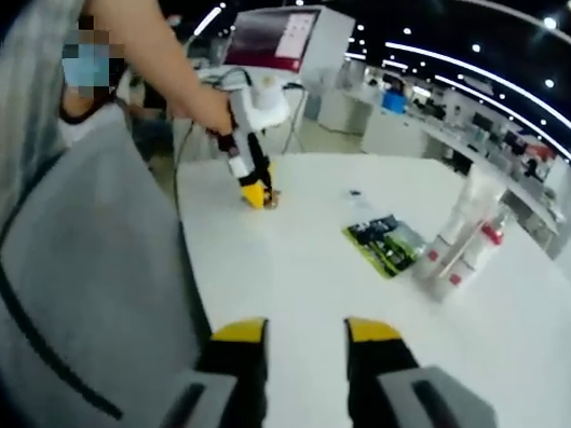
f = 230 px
(1) the spot at (338, 207) or the spot at (424, 280) nearer to camera
Solution: spot at (424, 280)
(2) Guess how far the spot at (200, 308) is from the lens. [inches] Digits only.
Solution: 9.0
(3) Tell me the distance from the viewpoint to the spot at (184, 106). [inches] Digits only.
Solution: 10.2
(4) I want to know how far the spot at (356, 151) is from the camera. [inches] Digits only.
Solution: 120.7
(5) Compute the depth of the spot at (385, 99) in camera coordinates. [inches] Digits only.
Solution: 104.4
(6) What's the z-distance of the spot at (358, 95) from the camera, in inches? Digits only.
Solution: 118.9
